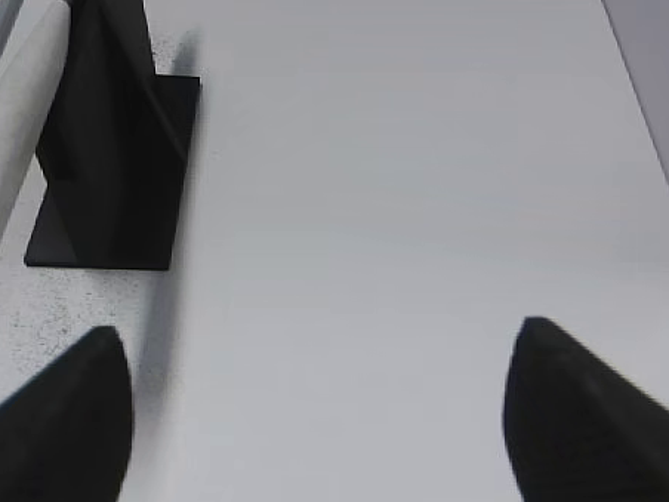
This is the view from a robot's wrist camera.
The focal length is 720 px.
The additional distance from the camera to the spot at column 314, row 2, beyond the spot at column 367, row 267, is 14 centimetres.
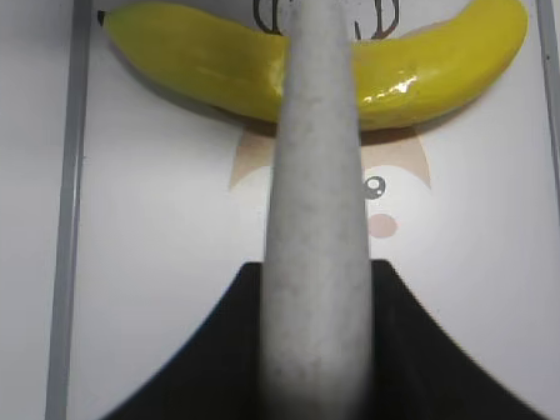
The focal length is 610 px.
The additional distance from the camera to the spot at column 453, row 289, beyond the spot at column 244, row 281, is 15 centimetres.
